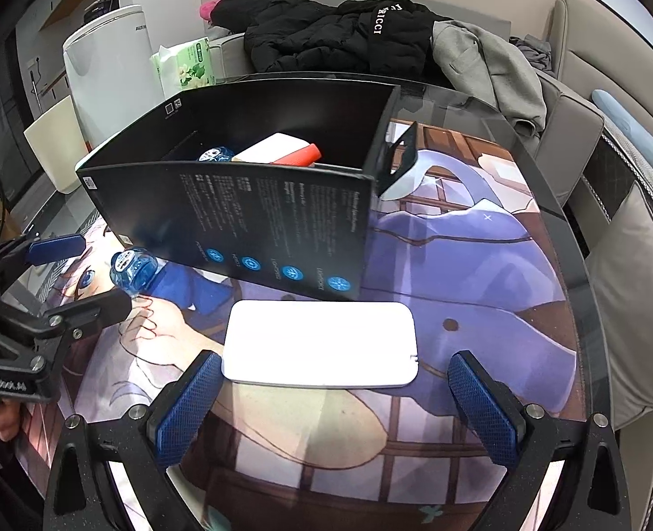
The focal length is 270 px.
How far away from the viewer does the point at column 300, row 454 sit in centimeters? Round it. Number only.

9

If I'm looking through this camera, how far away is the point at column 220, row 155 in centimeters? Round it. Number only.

19

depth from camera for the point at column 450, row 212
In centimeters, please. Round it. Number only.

17

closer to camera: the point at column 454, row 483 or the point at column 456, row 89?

point at column 454, row 483

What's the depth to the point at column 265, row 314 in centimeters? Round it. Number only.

12

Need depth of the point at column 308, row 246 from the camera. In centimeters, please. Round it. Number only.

10

